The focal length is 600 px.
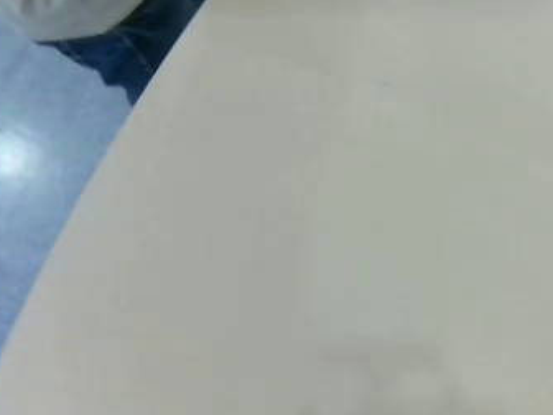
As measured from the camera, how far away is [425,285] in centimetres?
41.0

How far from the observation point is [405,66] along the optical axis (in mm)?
459

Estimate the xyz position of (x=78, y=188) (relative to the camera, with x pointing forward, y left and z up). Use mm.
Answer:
(1540, 529, 58)

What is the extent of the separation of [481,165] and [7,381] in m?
0.421

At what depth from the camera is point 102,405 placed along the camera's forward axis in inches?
17.11

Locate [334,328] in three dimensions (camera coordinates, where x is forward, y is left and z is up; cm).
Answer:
(41.4, -4.1, -8.5)

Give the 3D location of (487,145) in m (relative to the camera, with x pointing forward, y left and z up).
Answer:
(0.428, -0.157, 0.049)

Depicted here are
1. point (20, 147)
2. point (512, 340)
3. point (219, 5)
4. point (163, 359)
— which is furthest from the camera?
point (20, 147)

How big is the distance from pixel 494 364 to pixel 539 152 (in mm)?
163

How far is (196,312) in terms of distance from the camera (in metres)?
0.439

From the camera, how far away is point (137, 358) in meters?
0.439

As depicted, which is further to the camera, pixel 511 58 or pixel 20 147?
pixel 20 147

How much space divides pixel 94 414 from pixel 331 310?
7.99 inches

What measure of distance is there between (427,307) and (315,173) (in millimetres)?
129

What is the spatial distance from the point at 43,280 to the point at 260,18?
0.285m

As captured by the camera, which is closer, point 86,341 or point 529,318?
point 529,318

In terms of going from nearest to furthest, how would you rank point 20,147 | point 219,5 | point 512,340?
point 512,340, point 219,5, point 20,147

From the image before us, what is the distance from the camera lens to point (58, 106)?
5.355ft

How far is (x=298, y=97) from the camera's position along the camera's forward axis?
18.49 inches

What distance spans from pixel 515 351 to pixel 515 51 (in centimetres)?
23.7

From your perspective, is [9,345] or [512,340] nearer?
[512,340]

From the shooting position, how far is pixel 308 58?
478mm

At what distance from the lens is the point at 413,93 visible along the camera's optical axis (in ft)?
1.482
